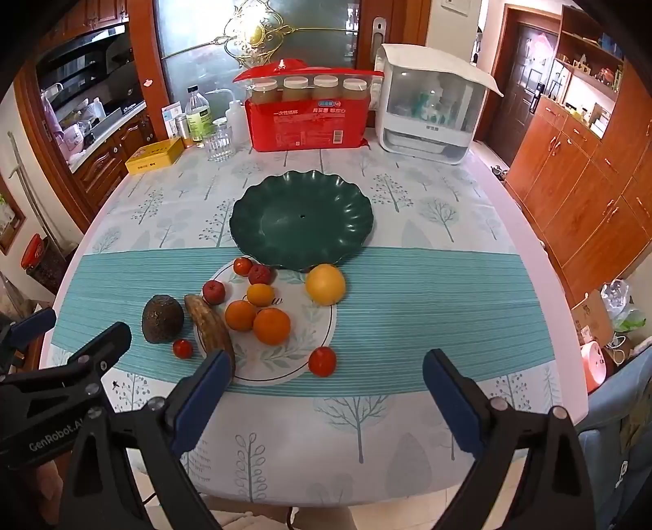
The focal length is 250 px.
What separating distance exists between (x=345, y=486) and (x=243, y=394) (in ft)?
0.55

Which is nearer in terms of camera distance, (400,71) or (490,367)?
(490,367)

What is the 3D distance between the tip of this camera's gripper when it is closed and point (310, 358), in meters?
0.16

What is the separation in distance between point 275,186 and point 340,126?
0.24 m

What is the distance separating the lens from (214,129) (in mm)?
577

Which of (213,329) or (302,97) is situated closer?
(213,329)

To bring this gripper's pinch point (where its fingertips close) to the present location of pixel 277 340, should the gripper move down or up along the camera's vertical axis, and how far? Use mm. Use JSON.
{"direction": "down", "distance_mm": 36}

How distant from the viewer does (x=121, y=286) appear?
343 millimetres

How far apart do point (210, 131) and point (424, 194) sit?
2.022 feet

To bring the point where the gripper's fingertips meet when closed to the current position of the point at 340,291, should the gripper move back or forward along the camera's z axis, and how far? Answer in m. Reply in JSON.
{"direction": "forward", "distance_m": 0.186}

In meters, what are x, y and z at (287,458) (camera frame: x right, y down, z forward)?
(-0.045, 0.205, 0.232)

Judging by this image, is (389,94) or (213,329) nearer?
(213,329)

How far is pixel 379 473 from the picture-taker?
0.22m

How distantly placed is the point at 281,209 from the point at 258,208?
0.04m

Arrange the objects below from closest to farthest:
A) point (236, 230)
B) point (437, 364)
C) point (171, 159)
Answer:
point (437, 364), point (236, 230), point (171, 159)

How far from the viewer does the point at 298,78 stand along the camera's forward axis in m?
0.41

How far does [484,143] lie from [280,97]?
10.284ft

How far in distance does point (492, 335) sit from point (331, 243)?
29.8 cm

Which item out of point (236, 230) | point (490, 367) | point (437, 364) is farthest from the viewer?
point (236, 230)

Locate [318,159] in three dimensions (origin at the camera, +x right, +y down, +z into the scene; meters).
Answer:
(-0.022, -0.290, 0.547)

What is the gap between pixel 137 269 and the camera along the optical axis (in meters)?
0.36

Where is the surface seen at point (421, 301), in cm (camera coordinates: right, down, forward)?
(14.0, 3.1, 34.9)

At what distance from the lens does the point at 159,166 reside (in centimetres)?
55.1

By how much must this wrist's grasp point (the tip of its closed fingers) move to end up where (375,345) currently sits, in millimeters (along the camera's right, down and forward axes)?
(62, 49, 183)

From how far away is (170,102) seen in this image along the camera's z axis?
537 mm

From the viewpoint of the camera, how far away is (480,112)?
0.42 metres

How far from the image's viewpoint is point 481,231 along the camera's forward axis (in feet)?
1.43
